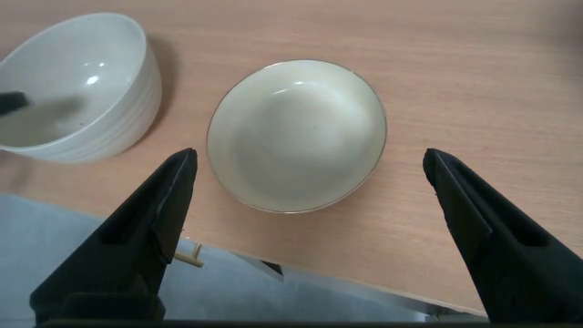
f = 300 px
**Question:** I'd like to know the width of the bowl at (x=296, y=138). Give it in centimeters. Just the number.
**Answer:** 16

**Question:** What is the distance between the camera and the bowl at (x=296, y=138), in centimeters? Just the number.
**Answer:** 29

